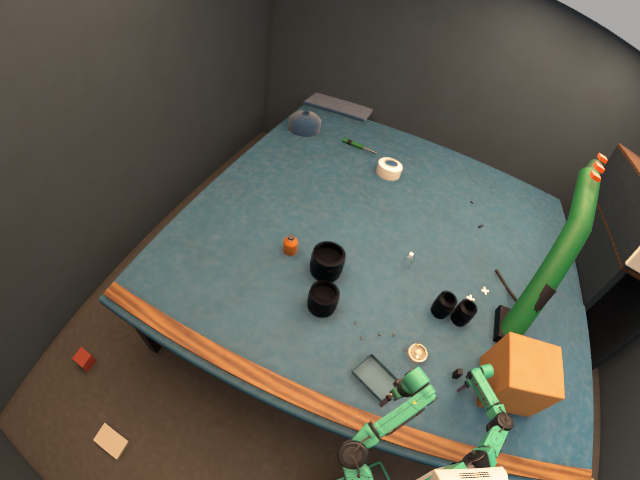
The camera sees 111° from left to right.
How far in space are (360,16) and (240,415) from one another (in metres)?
3.647

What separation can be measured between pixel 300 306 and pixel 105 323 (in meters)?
1.663

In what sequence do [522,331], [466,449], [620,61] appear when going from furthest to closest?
1. [620,61]
2. [522,331]
3. [466,449]

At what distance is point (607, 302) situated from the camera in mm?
2399

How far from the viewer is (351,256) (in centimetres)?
198.4

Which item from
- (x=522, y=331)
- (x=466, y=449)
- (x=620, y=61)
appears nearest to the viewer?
(x=466, y=449)

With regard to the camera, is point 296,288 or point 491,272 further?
point 491,272

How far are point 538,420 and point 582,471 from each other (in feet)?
1.521

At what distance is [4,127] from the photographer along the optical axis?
1.131 meters

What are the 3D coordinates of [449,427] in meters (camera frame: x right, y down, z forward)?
(0.619, 0.896, 1.325)

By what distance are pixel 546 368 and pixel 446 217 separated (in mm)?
1374

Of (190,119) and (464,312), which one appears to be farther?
(190,119)

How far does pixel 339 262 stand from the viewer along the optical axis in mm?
1737

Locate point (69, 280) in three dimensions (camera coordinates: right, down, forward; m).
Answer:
(-1.902, 0.308, 2.003)

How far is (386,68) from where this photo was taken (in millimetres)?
3105

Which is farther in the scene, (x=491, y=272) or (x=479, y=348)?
(x=491, y=272)

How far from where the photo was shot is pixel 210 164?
3406mm

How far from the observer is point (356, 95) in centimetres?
344.7

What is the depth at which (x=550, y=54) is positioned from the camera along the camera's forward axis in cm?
227.1

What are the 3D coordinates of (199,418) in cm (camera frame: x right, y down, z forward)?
(-78.4, 116.2, 184.3)

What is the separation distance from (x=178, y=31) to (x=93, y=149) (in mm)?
1134

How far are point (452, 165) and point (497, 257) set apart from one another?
113.3 cm

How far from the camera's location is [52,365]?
181.0 cm
